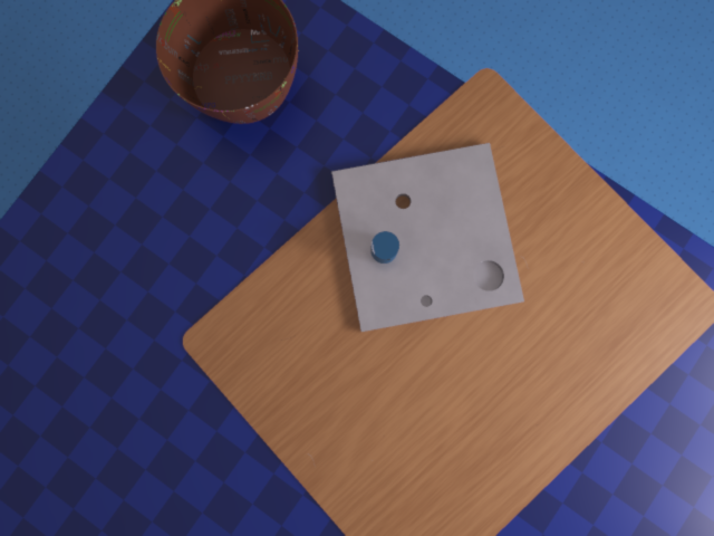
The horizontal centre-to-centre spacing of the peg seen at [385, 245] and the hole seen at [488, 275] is 12.5 cm.
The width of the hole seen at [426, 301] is 1.4 cm.
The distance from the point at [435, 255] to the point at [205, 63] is 36.7 cm.
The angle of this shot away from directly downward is 7 degrees.
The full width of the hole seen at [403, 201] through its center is 1.9 cm.
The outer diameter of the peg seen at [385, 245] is 3.1 cm.
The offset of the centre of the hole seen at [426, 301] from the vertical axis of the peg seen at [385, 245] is 7.6 cm.
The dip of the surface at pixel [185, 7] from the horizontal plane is 82 degrees.
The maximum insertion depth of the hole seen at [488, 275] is 1.0 cm.
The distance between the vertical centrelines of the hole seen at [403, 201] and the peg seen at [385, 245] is 6.3 cm.
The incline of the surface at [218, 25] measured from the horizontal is 73 degrees.
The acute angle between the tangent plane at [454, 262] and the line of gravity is 90 degrees.
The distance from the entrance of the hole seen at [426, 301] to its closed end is 1.1 cm.
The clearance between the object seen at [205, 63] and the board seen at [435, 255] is 9.9 cm.
